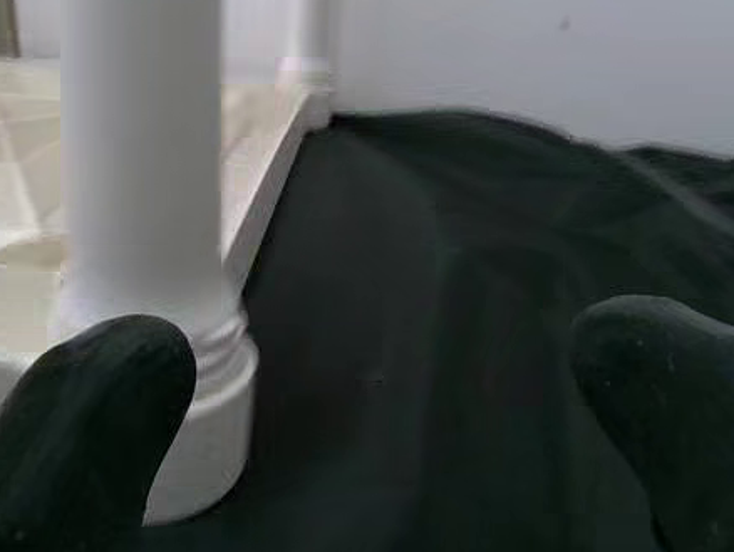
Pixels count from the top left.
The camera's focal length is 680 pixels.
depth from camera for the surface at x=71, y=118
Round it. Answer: approximately 5 in
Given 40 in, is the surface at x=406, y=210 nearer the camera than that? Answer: yep
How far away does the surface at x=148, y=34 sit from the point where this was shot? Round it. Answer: approximately 5 in
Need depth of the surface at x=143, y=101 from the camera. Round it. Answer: approximately 6 in
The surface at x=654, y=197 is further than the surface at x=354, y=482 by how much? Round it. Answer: approximately 11 in
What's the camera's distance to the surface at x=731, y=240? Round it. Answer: approximately 16 in
